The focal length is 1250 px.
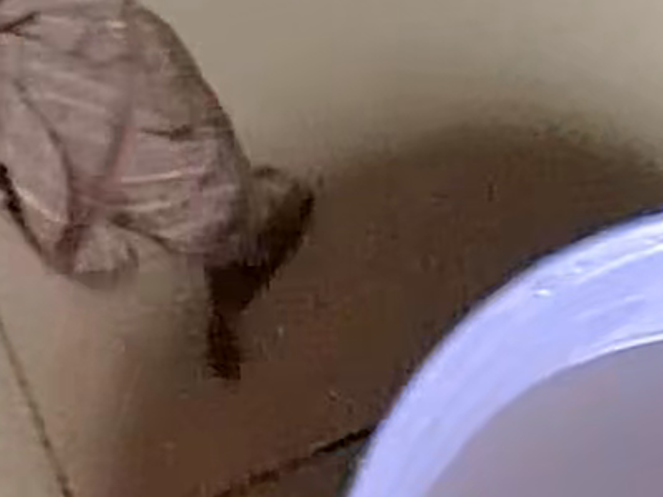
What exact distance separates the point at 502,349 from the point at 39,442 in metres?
0.199

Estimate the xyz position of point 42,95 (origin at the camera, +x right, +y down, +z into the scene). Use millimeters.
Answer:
(-123, -65, 525)

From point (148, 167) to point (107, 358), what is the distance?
0.083 meters

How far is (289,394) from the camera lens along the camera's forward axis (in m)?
0.531

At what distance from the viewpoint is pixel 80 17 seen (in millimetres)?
565

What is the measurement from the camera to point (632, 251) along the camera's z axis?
1.432 feet

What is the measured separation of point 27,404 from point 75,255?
66mm

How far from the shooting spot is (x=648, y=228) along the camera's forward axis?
436 mm

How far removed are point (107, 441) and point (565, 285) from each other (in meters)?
0.201

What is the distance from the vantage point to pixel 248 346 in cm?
53.5

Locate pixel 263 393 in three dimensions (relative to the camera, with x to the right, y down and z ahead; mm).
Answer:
(-29, 61, 529)

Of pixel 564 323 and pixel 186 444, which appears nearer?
pixel 564 323

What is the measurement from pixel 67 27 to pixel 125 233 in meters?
0.105

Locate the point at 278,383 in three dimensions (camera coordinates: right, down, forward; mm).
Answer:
(-23, 57, 532)

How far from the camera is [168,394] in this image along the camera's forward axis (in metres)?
0.523

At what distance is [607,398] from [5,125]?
0.924 feet

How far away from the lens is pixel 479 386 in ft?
1.469

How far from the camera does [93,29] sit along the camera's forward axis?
564 mm

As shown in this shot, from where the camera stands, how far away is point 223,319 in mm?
535

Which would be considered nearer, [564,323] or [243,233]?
[564,323]

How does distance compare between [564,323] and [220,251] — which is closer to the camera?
[564,323]
